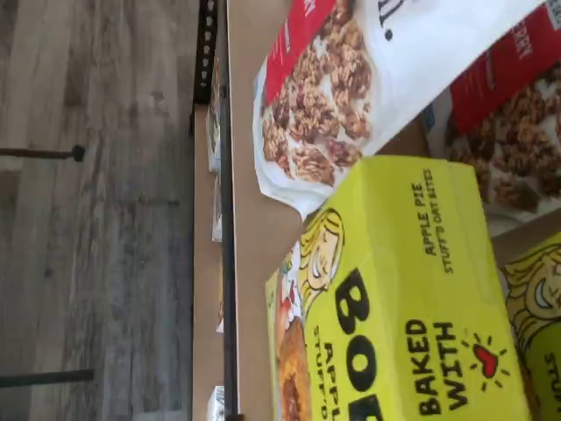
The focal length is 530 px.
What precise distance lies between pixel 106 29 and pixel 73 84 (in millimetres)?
187

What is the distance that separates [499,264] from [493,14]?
0.214 metres

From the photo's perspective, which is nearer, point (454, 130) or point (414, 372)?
point (414, 372)

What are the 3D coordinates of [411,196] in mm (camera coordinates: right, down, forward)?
(44, -9, 190)

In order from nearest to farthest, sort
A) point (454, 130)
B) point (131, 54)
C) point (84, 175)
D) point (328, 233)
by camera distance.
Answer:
point (328, 233) → point (454, 130) → point (84, 175) → point (131, 54)

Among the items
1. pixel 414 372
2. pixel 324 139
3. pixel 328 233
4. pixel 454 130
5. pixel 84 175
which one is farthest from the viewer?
pixel 84 175

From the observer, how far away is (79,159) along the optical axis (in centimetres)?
113.7

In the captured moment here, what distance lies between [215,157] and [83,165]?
30.9 centimetres

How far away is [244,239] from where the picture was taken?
33.8 centimetres

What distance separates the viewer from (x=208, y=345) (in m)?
0.949

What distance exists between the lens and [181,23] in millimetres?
1361

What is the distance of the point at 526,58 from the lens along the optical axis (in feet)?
1.015

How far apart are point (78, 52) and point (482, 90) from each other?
1154 mm

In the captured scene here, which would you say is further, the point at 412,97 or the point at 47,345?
the point at 47,345

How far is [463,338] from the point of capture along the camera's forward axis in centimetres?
17.0

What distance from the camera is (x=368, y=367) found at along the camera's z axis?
17.5 centimetres

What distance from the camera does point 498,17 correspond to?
0.186 m

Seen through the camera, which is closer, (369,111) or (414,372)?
(414,372)

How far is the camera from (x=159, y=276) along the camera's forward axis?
1058mm

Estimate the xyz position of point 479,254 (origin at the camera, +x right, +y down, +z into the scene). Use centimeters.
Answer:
(6.7, 1.2, 18.5)

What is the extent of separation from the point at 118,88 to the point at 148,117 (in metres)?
0.104

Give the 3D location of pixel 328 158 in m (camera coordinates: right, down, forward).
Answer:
(0.023, -0.034, 0.294)

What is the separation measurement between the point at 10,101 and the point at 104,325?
556mm
